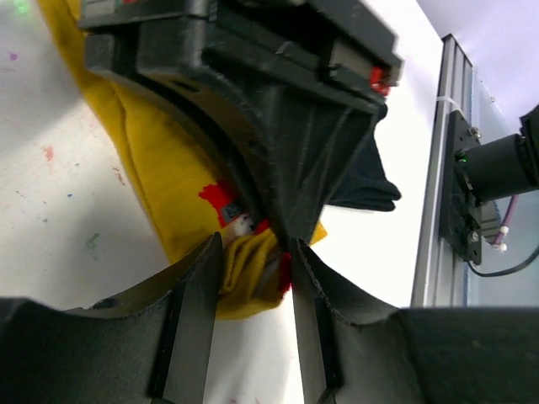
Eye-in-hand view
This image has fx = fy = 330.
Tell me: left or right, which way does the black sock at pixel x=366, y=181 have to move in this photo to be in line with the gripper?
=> left
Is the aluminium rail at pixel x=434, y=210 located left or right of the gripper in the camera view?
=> right
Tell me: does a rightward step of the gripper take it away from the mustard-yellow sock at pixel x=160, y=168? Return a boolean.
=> true
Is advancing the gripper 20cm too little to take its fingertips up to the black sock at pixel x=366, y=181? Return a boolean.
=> false
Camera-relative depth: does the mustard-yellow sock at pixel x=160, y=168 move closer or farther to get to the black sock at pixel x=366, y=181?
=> farther
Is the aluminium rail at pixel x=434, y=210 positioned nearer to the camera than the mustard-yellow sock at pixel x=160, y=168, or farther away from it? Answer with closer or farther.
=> farther
